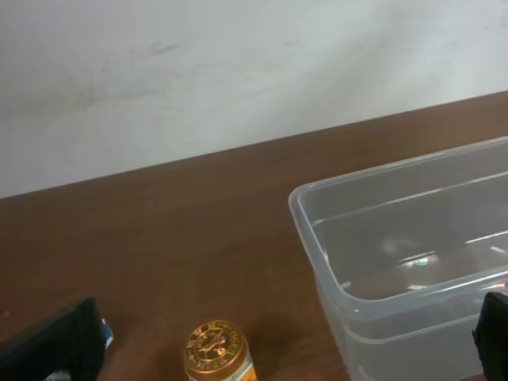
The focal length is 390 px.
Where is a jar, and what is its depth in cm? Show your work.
Location: (219, 369)
Edges: (184, 356), (250, 356)
Size in pixels = 250 − 184 = 66 px
Real size ≈ 4.0 cm
Depth = focal length × real size ÷ size in pixels = 390 × 4.0 ÷ 66 = 23.6 cm
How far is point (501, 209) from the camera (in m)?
0.35
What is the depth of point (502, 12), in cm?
62.6
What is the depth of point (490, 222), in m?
0.35
